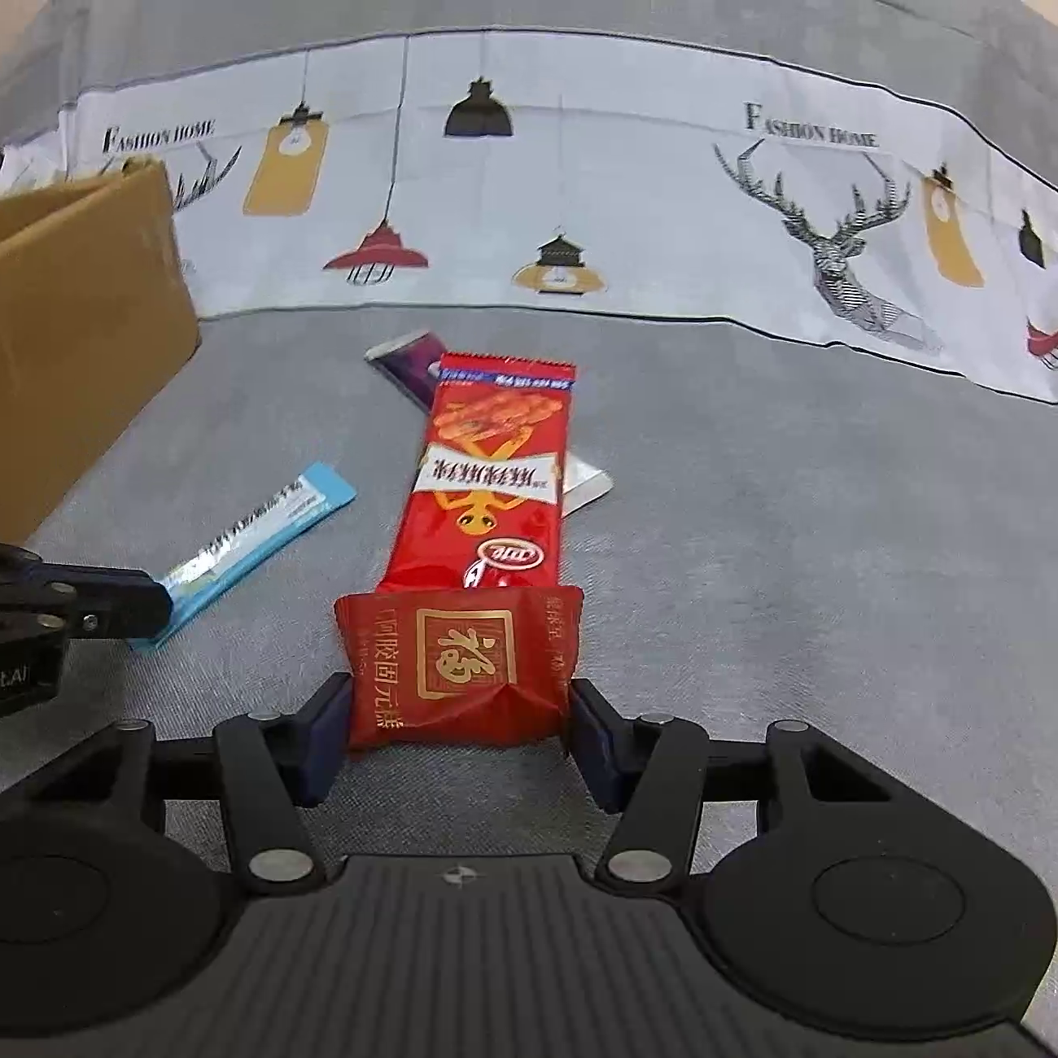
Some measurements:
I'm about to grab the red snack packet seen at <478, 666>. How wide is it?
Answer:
4 centimeters wide.
